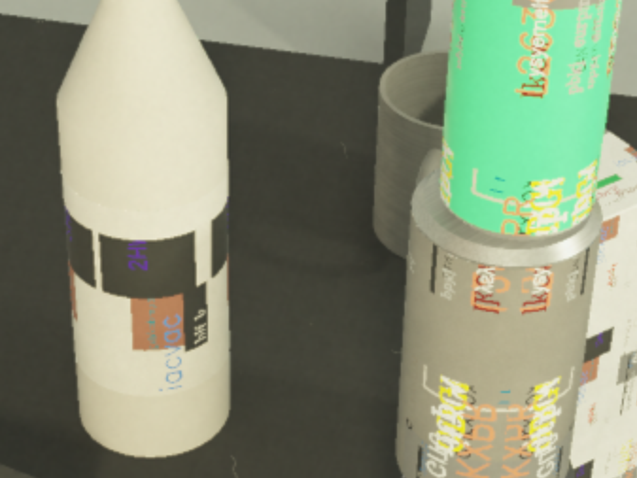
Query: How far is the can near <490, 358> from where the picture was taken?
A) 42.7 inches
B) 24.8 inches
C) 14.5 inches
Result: B
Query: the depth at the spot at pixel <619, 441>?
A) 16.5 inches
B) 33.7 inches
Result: B
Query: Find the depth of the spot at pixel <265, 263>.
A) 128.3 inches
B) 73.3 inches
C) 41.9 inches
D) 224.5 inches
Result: C
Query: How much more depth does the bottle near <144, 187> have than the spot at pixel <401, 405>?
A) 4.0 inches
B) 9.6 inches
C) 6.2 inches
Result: C
